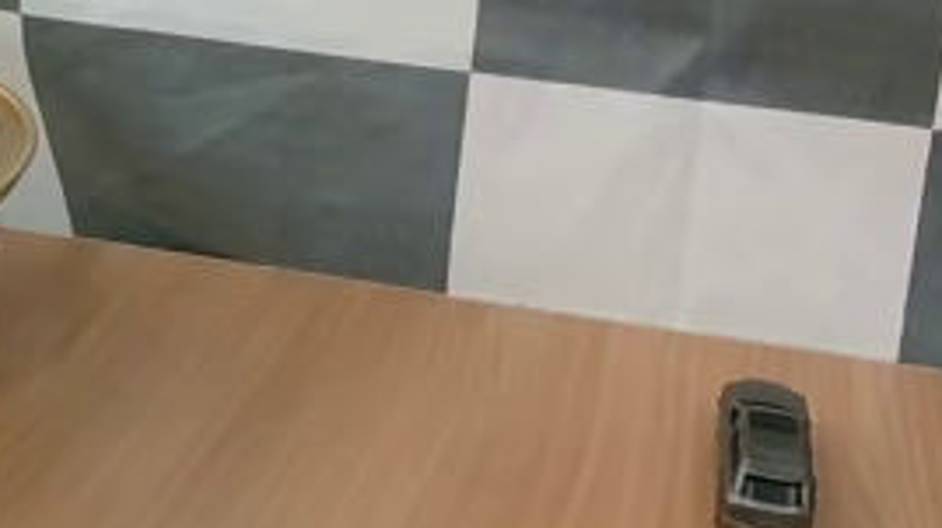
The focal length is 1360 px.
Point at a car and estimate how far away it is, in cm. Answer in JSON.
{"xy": [761, 505], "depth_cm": 35.9}
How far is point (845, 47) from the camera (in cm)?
44.1
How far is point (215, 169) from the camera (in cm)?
48.0
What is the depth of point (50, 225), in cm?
49.9
